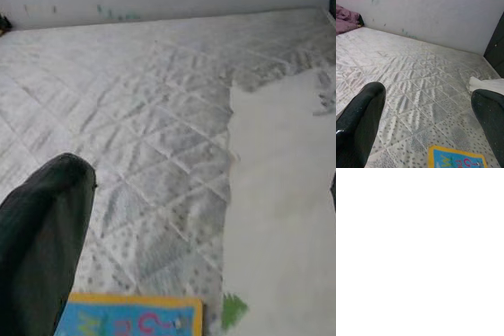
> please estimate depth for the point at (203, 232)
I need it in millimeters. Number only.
540
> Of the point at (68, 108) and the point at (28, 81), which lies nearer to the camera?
point at (68, 108)
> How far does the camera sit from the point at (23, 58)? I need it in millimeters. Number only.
1233
